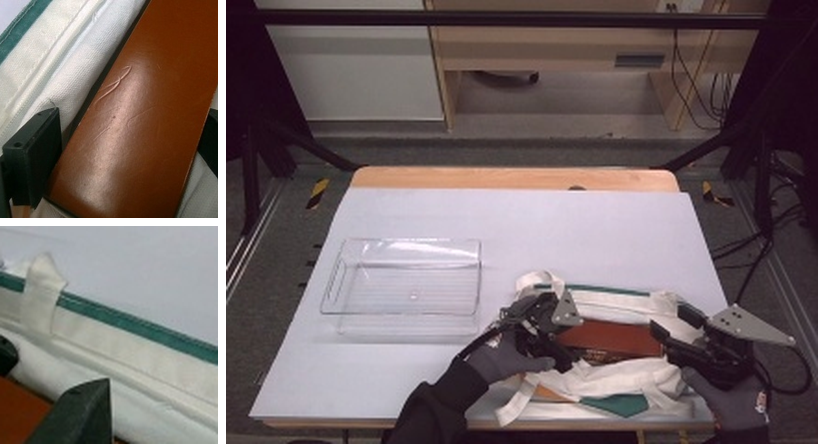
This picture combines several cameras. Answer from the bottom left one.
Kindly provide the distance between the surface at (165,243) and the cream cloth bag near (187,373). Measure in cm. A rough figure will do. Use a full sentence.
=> The cream cloth bag near (187,373) lies at a distance from the surface at (165,243) of about 23 centimeters.
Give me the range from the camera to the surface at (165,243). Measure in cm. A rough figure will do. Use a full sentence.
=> In camera coordinates, the surface at (165,243) has a depth of 41 centimeters.
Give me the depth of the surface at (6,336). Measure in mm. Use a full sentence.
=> The surface at (6,336) appears at a camera distance of 258 millimeters.
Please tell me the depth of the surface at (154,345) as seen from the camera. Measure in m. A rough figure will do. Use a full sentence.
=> Along the camera's viewing axis, the surface at (154,345) is 0.22 meters out.
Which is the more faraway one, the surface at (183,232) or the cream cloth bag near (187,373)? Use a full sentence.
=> Between the surface at (183,232) and the cream cloth bag near (187,373), the one lying at greater depth is the surface at (183,232).
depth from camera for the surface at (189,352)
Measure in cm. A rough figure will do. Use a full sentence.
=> The surface at (189,352) is at a depth of 20 centimeters.
